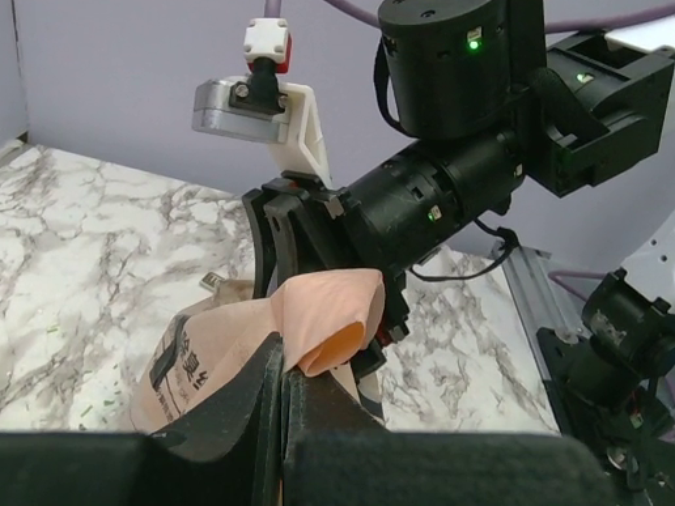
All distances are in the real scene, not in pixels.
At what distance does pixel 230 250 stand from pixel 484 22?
0.46 metres

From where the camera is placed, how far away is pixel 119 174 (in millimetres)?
717

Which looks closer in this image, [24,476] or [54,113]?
[24,476]

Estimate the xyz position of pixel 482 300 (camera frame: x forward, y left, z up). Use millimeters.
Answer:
(683, -190, -63)

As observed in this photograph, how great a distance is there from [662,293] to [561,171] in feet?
0.87

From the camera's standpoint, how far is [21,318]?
0.45 m

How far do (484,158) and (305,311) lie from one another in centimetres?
17.8

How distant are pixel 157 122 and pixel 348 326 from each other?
2.343 feet

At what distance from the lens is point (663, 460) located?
0.51 m

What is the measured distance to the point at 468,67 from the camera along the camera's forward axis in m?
0.24

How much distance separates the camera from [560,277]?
2.569 ft

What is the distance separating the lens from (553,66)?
0.981 feet

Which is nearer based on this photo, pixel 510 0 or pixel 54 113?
pixel 510 0

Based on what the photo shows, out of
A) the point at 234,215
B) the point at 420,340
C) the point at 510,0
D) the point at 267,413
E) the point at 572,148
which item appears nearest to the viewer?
the point at 267,413

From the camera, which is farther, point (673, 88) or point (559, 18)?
point (559, 18)

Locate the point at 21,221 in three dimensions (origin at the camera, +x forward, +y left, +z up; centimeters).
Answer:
(57.3, 36.4, 3.6)

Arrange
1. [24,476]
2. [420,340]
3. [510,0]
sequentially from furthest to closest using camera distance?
[420,340]
[510,0]
[24,476]

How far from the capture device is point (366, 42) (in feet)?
2.22

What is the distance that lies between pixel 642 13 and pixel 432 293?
1.333ft

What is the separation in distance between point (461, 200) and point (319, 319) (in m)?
0.17

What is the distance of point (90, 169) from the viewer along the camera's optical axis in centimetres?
70.8

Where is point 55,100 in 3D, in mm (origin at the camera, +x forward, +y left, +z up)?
(747, 417, 226)

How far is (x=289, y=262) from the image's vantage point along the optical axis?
241 millimetres
